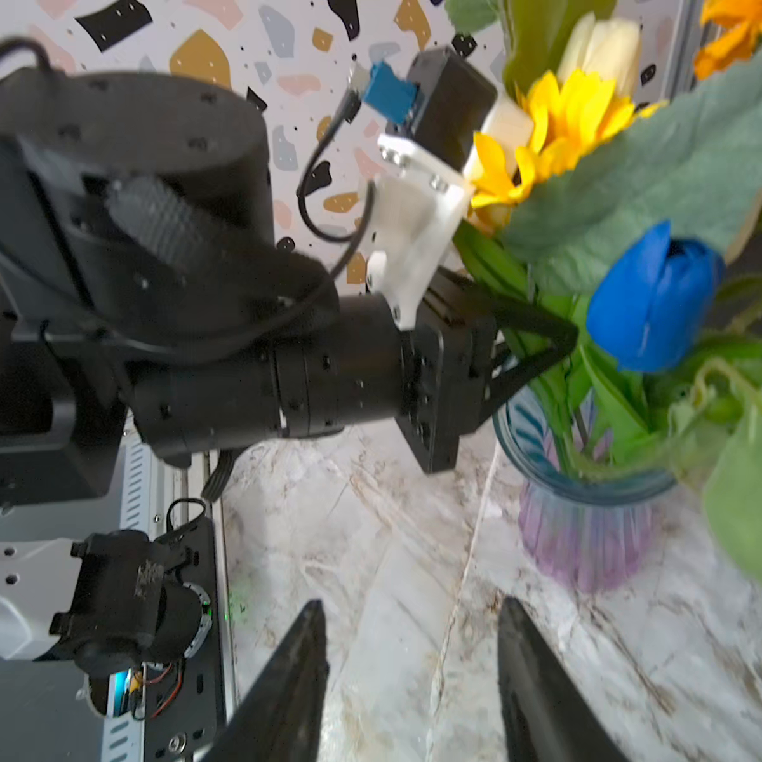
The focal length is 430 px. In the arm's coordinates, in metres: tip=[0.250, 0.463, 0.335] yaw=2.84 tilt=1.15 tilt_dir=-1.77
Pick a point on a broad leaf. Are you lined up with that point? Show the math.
Broad leaf: pixel (685, 167)
Going straight down, the gripper lands at: (504, 710)
Error right in the image: about 0.092 m
Error up in the image: about 0.117 m
Image right, in the arm's axes = (cos(yaw), sin(yaw)) = (cos(2.84), sin(2.84)) = (-0.955, 0.297)
Image up, in the arm's axes = (-sin(yaw), cos(yaw)) = (-0.297, -0.955)
Move = error right * image right + error up * image up = 0.092 * (-0.955, 0.297) + 0.117 * (-0.297, -0.955) = (-0.123, -0.084) m
Goal = tip + move = (0.250, 0.463) + (-0.123, -0.084) = (0.127, 0.379) m
Length of the move = sqrt((-0.123)^2 + (-0.084)^2) = 0.149 m
Lined up (within 0.02 m)? 0.149 >= 0.02, so no
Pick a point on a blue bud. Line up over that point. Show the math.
Blue bud: pixel (651, 300)
Going straight down, the gripper lands at: (504, 710)
Error right in the image: about 0.073 m
Error up in the image: about 0.078 m
Image right, in the arm's axes = (cos(yaw), sin(yaw)) = (cos(2.84), sin(2.84)) = (-0.955, 0.297)
Image up, in the arm's axes = (-sin(yaw), cos(yaw)) = (-0.297, -0.955)
Move = error right * image right + error up * image up = 0.073 * (-0.955, 0.297) + 0.078 * (-0.297, -0.955) = (-0.093, -0.053) m
Goal = tip + move = (0.250, 0.463) + (-0.093, -0.053) = (0.157, 0.410) m
Length of the move = sqrt((-0.093)^2 + (-0.053)^2) = 0.107 m
Already lined up (within 0.02 m)? 0.107 >= 0.02, so no
